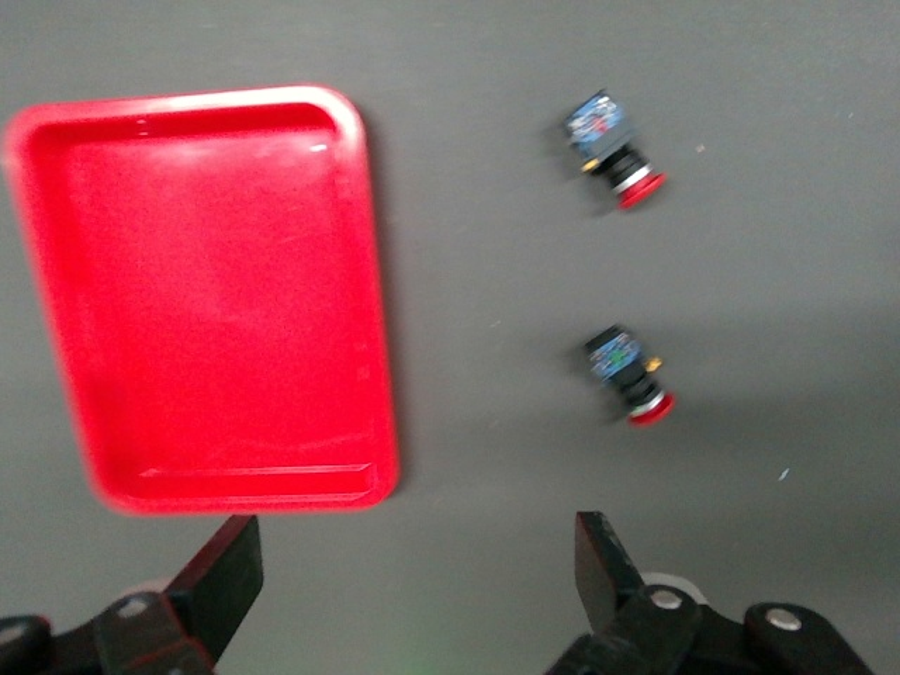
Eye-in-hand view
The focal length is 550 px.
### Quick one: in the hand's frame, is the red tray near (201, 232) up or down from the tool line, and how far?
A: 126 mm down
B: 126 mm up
B

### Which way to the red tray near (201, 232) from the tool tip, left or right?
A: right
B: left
B

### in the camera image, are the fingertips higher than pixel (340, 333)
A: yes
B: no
B

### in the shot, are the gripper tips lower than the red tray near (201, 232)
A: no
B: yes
B

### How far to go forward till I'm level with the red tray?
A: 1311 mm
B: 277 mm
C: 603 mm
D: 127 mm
B

